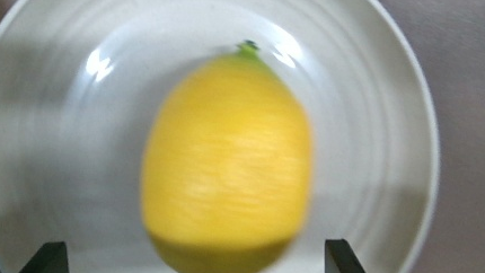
width (the lemon) = 6.3cm.
the lemon camera depth = 13.0cm.
